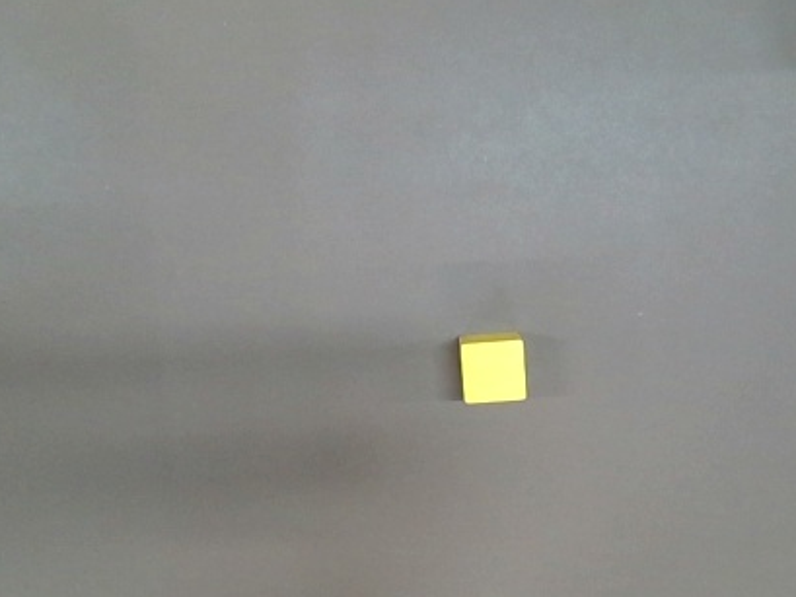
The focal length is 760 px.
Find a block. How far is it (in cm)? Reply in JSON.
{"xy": [489, 372], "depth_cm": 59.8}
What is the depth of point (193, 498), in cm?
67.4
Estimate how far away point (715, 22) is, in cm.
59.1
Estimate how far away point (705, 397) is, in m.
0.644
